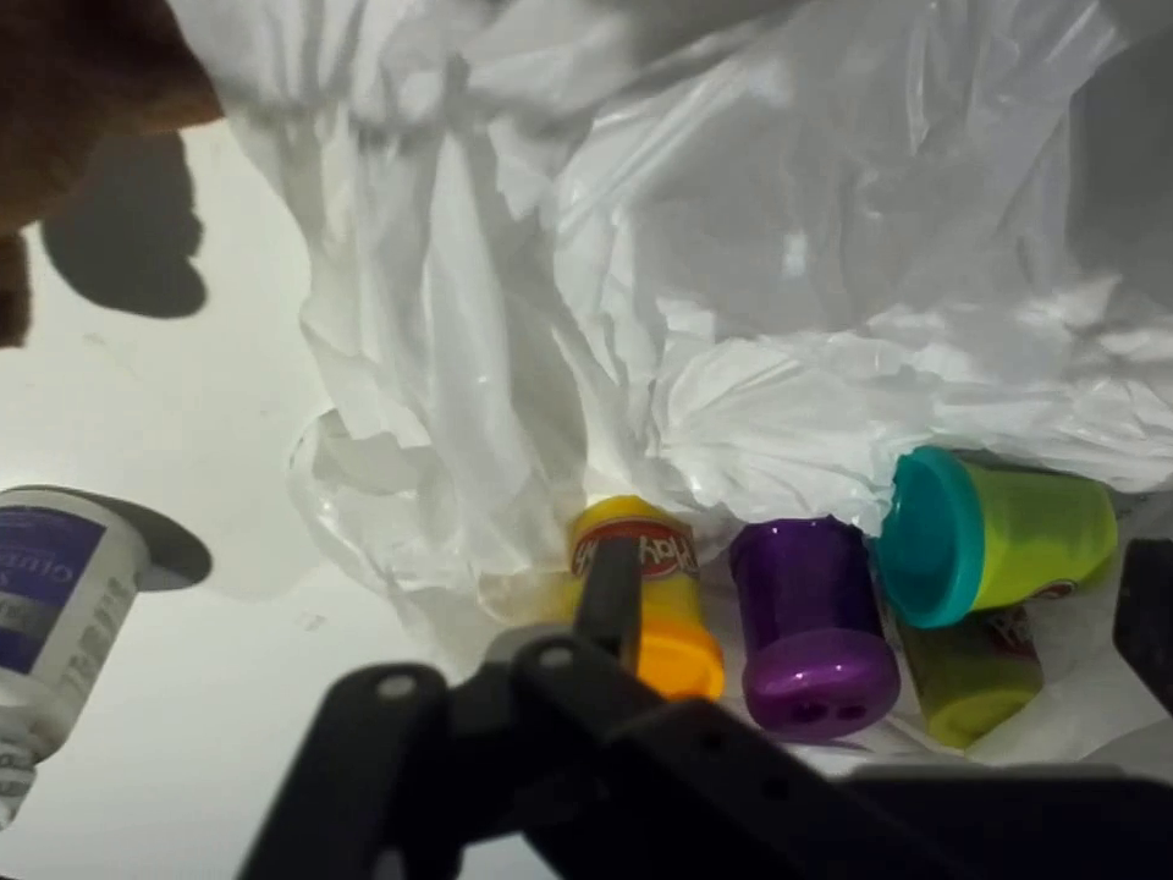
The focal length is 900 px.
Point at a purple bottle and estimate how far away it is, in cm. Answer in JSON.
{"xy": [811, 600], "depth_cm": 25.6}
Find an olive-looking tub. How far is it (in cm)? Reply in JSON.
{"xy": [973, 696], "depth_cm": 25.6}
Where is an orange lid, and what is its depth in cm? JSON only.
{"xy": [679, 660], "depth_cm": 24.2}
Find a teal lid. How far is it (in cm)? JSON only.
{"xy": [930, 538], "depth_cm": 24.7}
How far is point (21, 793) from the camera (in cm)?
22.5
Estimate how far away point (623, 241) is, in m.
0.203
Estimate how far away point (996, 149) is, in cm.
19.5
